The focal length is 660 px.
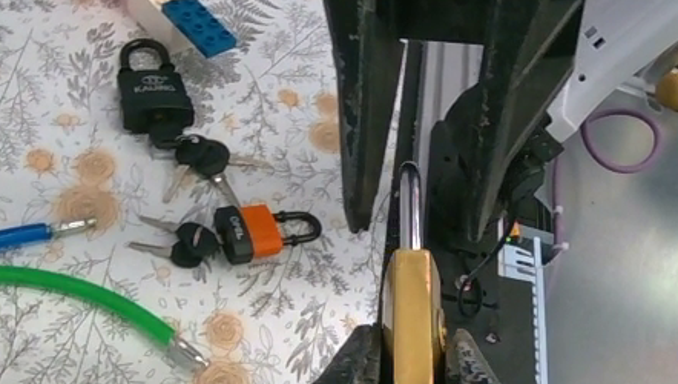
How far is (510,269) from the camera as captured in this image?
0.59 metres

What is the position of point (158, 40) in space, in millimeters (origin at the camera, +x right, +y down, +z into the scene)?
(-162, -136, 645)

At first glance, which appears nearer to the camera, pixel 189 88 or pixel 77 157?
pixel 77 157

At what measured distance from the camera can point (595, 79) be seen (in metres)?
0.47

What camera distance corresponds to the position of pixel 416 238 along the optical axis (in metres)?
0.14

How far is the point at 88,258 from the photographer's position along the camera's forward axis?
50.5 centimetres

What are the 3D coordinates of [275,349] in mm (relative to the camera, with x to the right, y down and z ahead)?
(-47, 118, 495)

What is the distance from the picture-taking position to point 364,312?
1.745ft

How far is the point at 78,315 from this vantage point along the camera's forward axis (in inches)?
18.79

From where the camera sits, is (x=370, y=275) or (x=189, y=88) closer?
(x=370, y=275)

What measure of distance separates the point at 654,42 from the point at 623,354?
0.917 ft

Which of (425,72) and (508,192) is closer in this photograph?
(508,192)

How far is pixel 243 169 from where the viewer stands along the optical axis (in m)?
0.59

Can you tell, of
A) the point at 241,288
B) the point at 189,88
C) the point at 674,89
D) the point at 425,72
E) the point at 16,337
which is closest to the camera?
the point at 16,337

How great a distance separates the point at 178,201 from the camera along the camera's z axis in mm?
552

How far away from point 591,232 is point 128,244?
0.43m

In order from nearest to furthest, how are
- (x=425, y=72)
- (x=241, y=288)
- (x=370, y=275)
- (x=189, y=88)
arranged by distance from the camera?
(x=241, y=288)
(x=370, y=275)
(x=189, y=88)
(x=425, y=72)

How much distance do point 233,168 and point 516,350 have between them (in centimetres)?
28.8

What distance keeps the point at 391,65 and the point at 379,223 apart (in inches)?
15.73

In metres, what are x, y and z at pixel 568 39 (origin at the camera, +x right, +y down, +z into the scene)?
(0.067, -0.045, 0.191)

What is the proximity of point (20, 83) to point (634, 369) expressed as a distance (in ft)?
1.91

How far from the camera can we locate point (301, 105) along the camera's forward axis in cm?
64.9

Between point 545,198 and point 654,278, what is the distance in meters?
0.14
